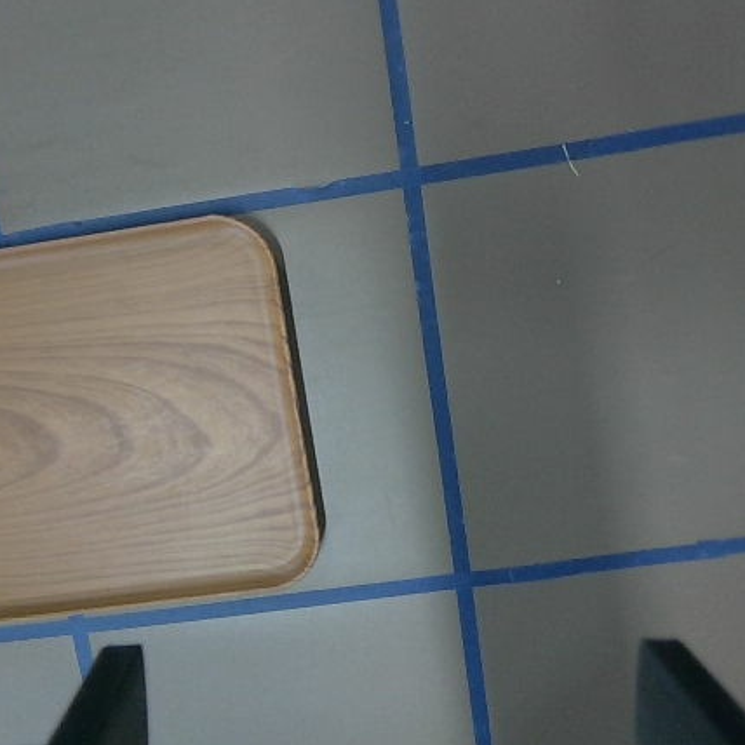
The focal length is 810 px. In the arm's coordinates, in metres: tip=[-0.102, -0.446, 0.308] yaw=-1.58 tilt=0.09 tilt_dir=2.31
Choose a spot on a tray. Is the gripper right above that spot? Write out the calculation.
Tray: at (46, 427)
Where the gripper would land: (379, 383)
Gap right in the picture ≈ -0.199 m
Gap up in the picture ≈ -0.027 m
Picture right, in the arm's axes = (cos(yaw), sin(yaw)) = (cos(-1.58), sin(-1.58)) = (-0.009, -1.000)
Picture up, in the arm's axes = (-sin(yaw), cos(yaw)) = (1.000, -0.009)
Move = gap right × picture right + gap up × picture up = -0.199 × (-0.009, -1.000) + (-0.027) × (1.000, -0.009) = (-0.025, 0.199) m
Target = tip + move = (-0.102, -0.446) + (-0.025, 0.199) = (-0.127, -0.247) m
Length of the move = √((-0.025)² + 0.199²) = 0.201 m
Lined up (within 0.02 m)? 0.201 ≥ 0.02, so no
